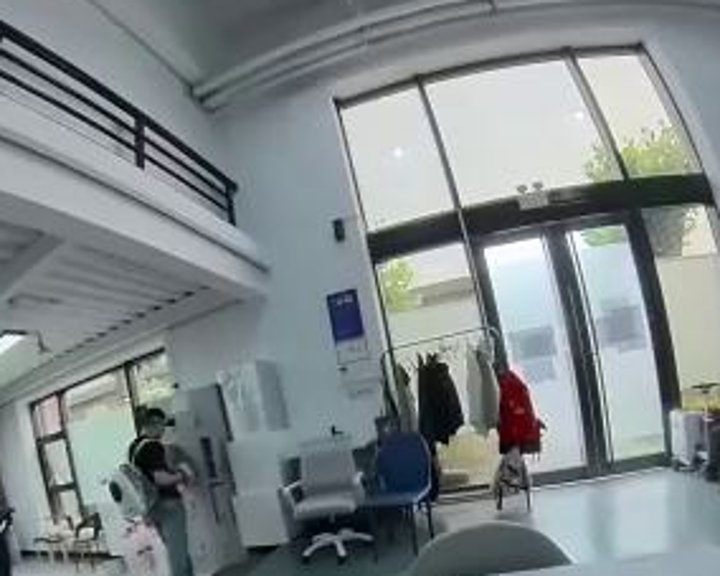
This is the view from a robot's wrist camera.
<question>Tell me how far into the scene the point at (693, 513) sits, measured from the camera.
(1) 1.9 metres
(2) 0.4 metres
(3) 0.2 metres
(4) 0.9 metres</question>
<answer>(1)</answer>
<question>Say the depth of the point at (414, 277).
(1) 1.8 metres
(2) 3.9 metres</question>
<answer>(2)</answer>
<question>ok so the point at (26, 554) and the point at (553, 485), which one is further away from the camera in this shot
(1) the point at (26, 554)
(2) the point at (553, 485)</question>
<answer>(1)</answer>
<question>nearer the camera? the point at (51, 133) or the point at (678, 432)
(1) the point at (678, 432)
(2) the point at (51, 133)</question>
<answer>(2)</answer>
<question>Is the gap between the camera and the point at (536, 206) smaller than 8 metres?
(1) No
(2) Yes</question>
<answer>(2)</answer>
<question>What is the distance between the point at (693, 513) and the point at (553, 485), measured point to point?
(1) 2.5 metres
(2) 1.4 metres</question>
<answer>(2)</answer>
